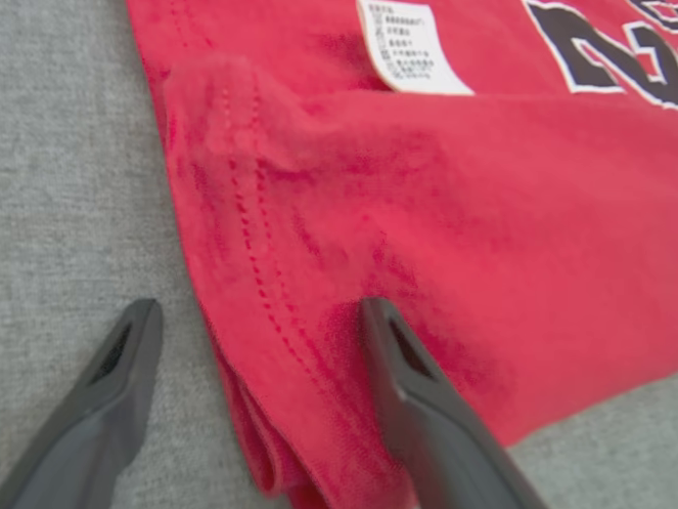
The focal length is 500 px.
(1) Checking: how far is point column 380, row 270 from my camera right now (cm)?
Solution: Looks like 11 cm.
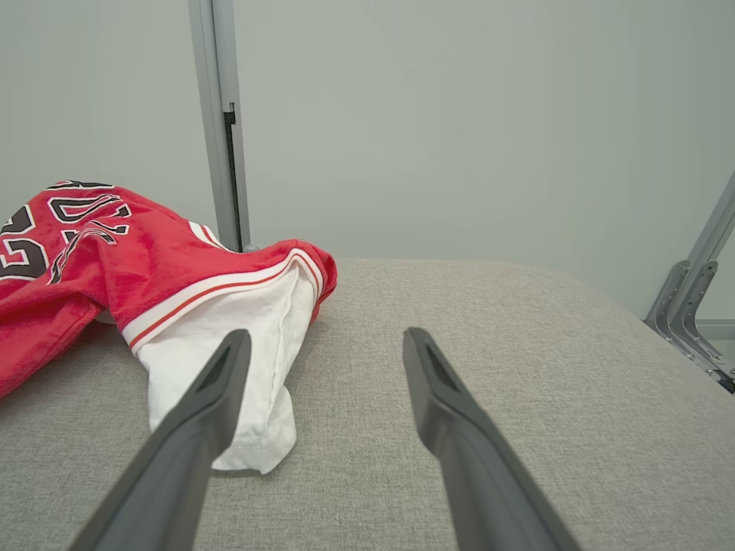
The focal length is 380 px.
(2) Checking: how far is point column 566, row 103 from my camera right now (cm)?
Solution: Looks like 71 cm.
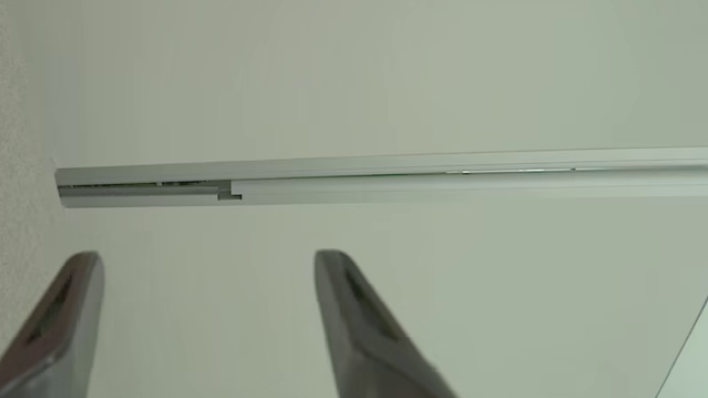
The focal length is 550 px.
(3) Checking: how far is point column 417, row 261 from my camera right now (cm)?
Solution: Looks like 84 cm.
